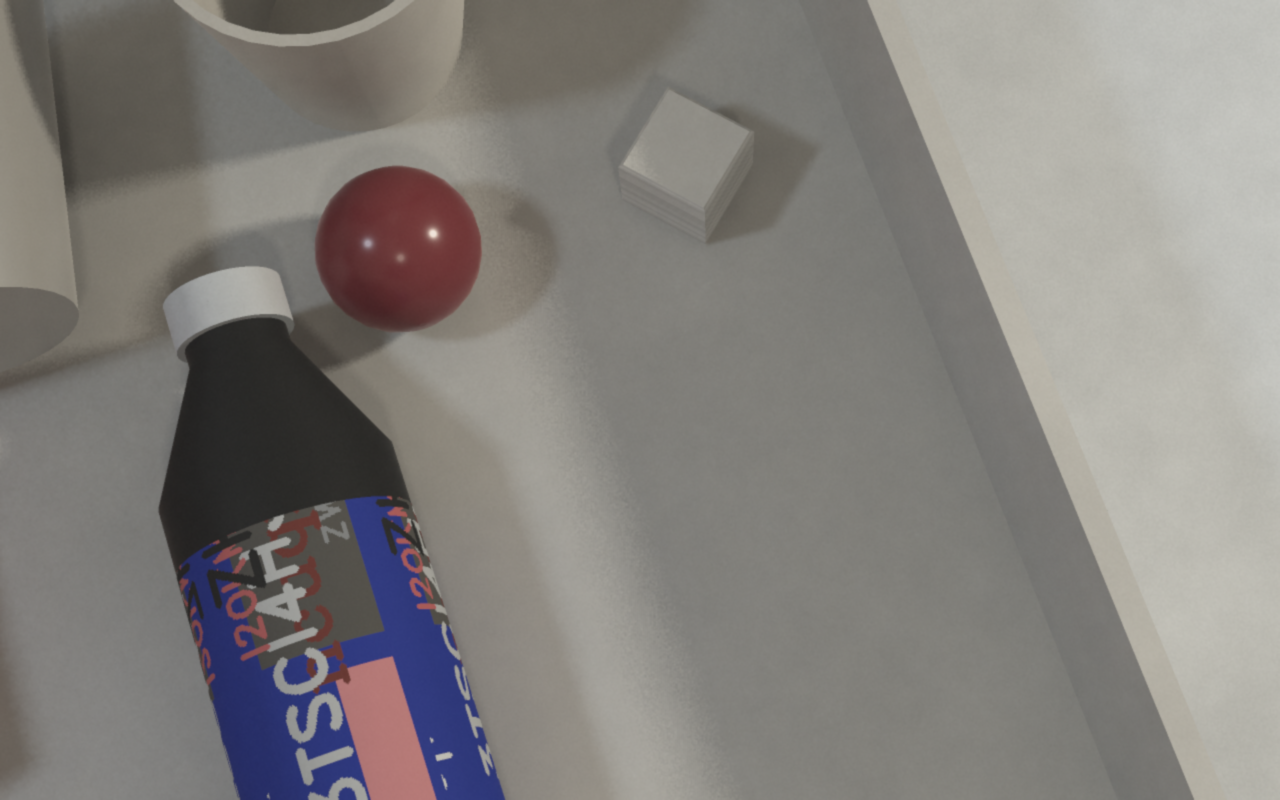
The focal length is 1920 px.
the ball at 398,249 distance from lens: 47.4 cm.
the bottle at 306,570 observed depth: 43.7 cm.
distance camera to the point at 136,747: 48.7 cm.
